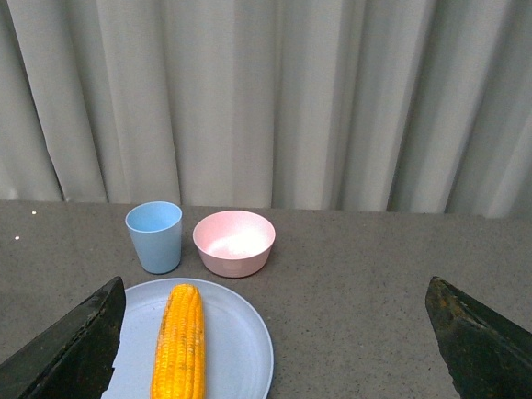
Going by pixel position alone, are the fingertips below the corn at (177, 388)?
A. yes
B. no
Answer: B.
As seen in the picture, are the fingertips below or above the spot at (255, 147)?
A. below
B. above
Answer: A.
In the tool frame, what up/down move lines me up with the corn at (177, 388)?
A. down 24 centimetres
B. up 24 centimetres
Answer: A.
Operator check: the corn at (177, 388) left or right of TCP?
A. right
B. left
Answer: B.
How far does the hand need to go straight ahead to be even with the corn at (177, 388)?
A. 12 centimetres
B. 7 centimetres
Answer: A.
